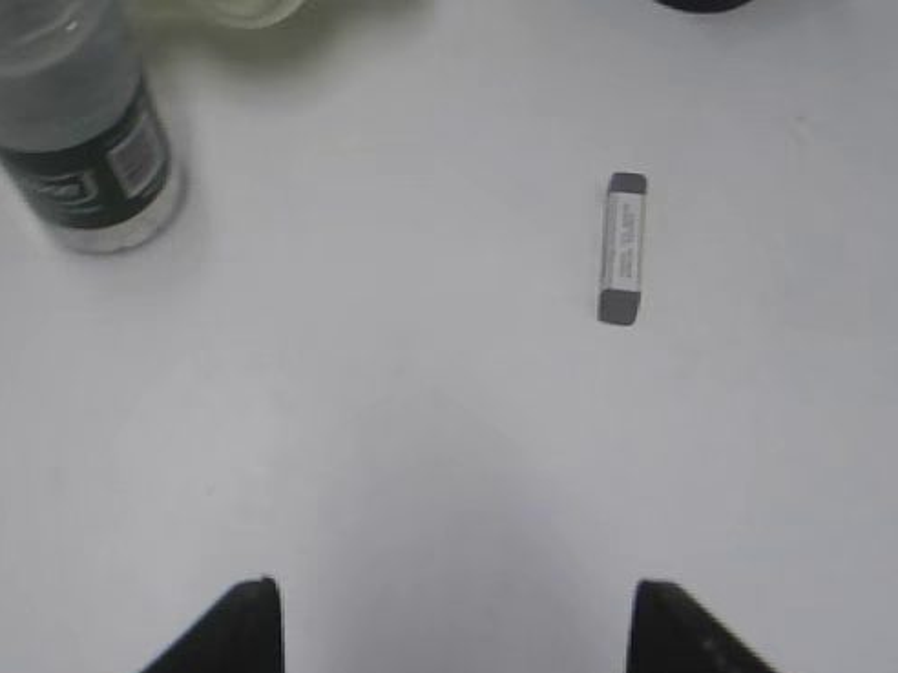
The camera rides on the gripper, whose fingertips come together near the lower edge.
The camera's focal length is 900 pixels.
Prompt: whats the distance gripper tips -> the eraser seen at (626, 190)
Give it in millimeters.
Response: It's 295 mm.

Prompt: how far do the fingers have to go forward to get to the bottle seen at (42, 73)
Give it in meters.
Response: 0.18 m in the pointing direction.

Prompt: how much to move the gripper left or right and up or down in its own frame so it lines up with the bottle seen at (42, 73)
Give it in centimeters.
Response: Move 12 cm left and 7 cm up.

